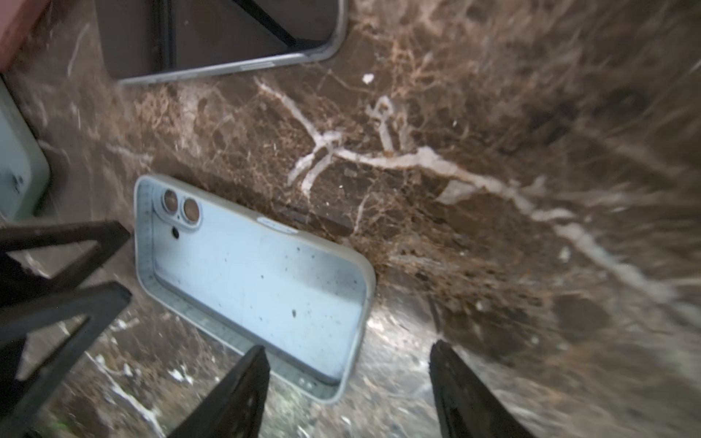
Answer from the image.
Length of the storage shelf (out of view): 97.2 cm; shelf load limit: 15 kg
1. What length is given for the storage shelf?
The storage shelf's length is given as 97.2 cm.
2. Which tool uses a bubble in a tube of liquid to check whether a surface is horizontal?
A spirit level uses a bubble in liquid to show whether a surface is horizontal.
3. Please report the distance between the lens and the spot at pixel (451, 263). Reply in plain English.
In this image, the depth of the spot at pixel (451, 263) is roughly 3.9 inches.
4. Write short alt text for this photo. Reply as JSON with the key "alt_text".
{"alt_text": "Pale phone case on a brown veined marble surface, seen from a gripper camera"}
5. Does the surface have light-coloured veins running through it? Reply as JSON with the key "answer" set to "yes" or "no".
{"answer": "yes"}
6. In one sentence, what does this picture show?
A pale blue-grey phone case lies on a brown marble-patterned surface with white veins, with other case-like objects partly in view and black gripper parts at the edges.
